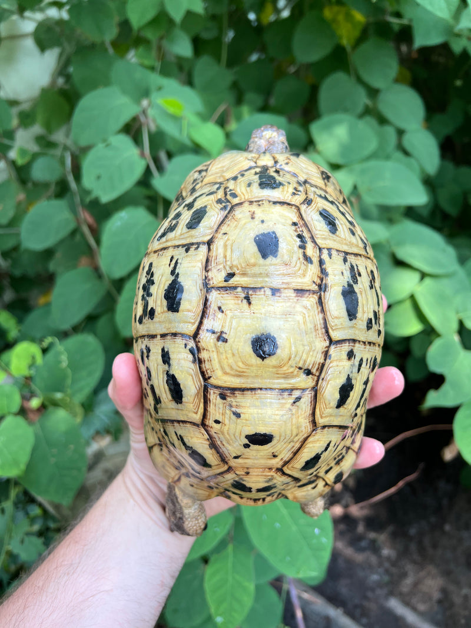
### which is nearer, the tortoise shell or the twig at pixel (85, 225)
The tortoise shell, it seems.

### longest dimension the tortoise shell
close to 20.6 centimeters

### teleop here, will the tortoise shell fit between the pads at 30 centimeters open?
yes

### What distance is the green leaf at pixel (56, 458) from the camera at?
I'd say 38.5 centimeters.

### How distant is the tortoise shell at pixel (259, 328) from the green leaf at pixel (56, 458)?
Just about 16.5 centimeters.

